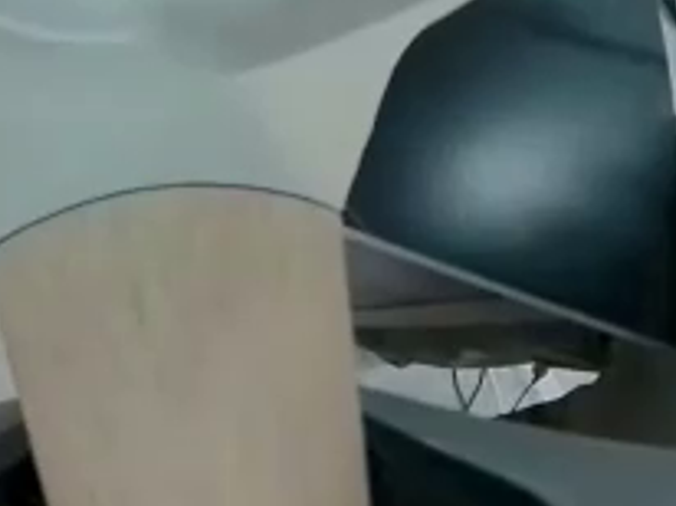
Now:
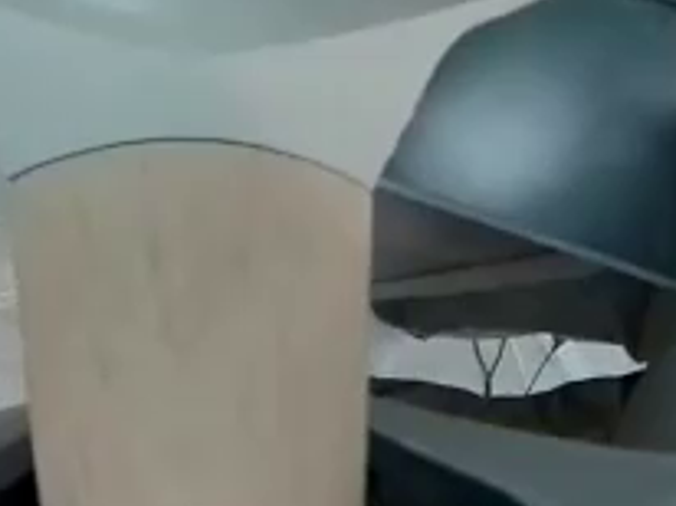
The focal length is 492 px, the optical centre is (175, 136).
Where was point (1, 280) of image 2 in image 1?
out of view
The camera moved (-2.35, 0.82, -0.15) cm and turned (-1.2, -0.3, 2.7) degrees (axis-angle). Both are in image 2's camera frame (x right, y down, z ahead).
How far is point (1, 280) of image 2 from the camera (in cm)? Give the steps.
Same point in image 1: out of view, so can't triangulate
Depth by eye ≈ 90.9 cm
